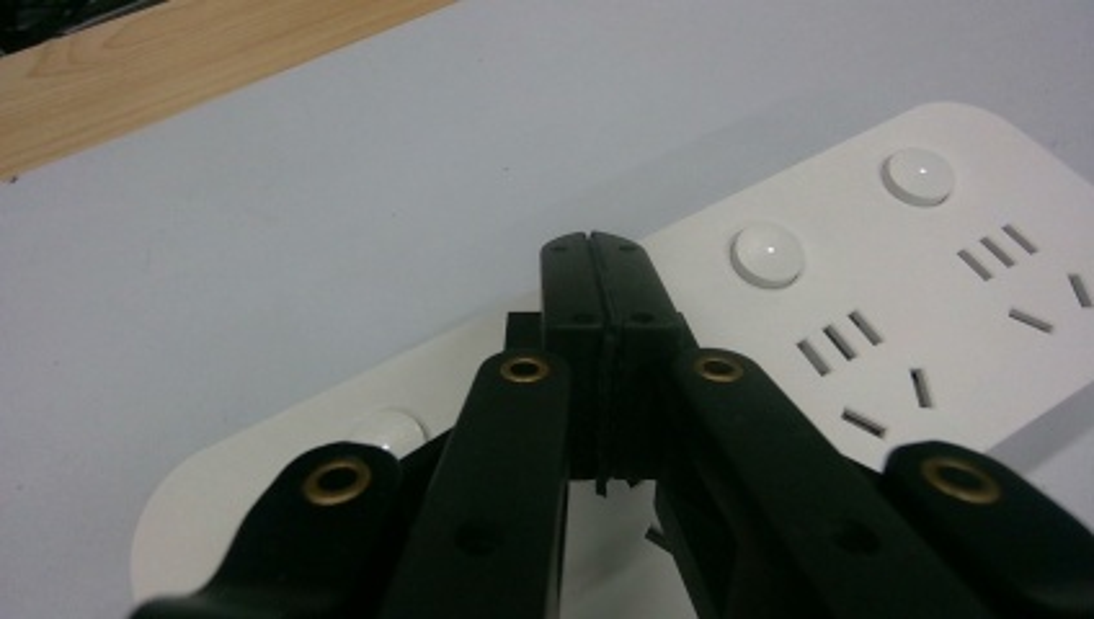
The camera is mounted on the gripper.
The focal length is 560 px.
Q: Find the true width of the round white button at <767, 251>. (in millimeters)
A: 15
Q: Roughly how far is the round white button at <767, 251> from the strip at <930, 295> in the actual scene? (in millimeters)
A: 33
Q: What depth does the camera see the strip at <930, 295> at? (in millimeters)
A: 112
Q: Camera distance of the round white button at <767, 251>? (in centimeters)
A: 11.6
